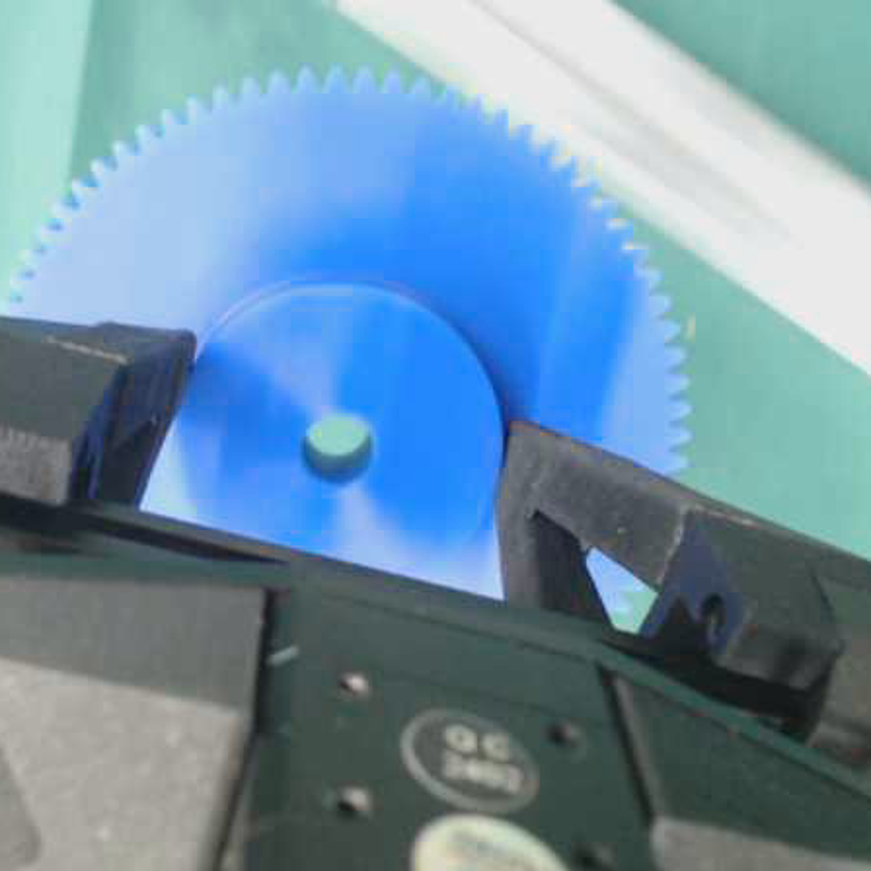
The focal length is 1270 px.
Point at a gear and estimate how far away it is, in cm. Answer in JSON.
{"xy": [398, 281], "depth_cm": 17.8}
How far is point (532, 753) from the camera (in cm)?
8.9
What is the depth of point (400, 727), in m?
0.088
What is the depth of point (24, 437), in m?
0.116
